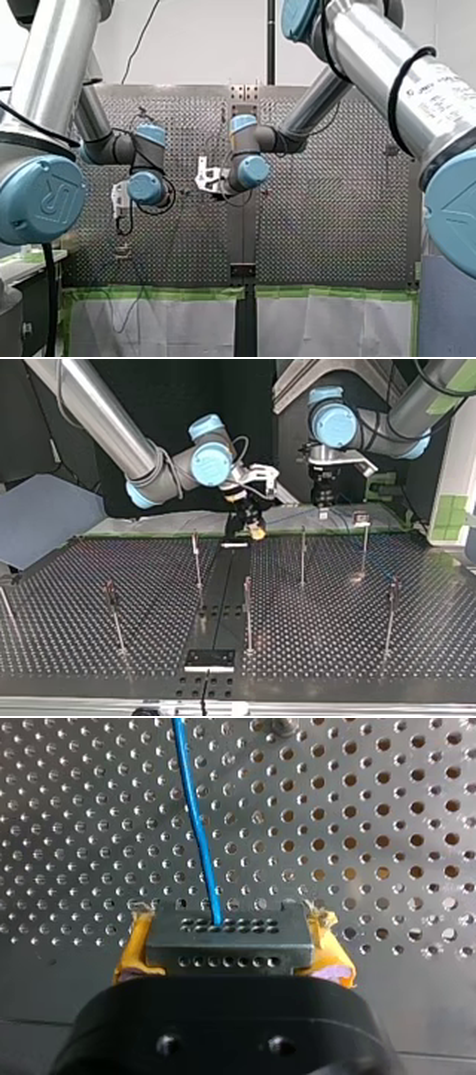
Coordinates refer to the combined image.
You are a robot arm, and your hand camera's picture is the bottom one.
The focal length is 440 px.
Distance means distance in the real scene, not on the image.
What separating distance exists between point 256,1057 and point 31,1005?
0.356 meters

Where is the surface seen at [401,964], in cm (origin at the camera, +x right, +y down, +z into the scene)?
(10.6, 4.4, 29.2)

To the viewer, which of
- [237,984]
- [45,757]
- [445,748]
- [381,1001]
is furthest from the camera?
[45,757]

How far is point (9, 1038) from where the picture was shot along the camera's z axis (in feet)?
1.250

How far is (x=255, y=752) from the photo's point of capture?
0.992ft

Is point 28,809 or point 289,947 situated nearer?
point 289,947

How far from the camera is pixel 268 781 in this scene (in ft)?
0.987

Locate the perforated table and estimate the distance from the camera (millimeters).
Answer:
(396,830), 284 millimeters

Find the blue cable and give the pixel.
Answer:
(201, 830)

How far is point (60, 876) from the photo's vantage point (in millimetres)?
352

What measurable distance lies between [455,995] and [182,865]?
0.660 ft

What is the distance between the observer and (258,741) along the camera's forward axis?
0.300m

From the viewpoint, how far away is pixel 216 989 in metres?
0.083

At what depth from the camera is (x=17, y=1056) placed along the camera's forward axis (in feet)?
1.249

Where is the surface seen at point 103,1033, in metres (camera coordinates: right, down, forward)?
(-0.023, 0.023, 0.074)

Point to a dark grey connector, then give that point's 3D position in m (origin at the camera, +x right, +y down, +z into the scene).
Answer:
(226, 934), at (-0.003, 0.010, 0.114)

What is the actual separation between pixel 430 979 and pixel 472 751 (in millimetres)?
141

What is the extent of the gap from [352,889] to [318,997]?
0.222 metres

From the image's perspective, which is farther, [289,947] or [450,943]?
[450,943]

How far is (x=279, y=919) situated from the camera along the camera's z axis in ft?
0.392
